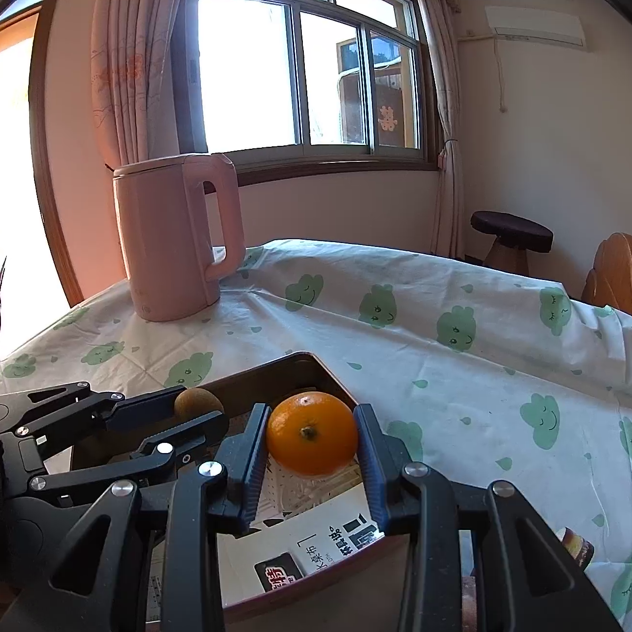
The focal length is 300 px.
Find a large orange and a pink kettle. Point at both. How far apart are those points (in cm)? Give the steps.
Large orange: pixel (310, 430), depth ≈ 9.3 cm
Pink kettle: pixel (172, 268), depth ≈ 35.1 cm
Gap in the image plane ≈ 21.2 cm
Depth gap = 35.1 − 9.3 = 25.8 cm
Total distance = √(gap in the image plane² + depth gap²) = √(21.2² + 25.8²) = 33.4 cm
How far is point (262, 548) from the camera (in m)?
0.144
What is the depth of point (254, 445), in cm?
9.1
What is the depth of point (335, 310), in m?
0.352
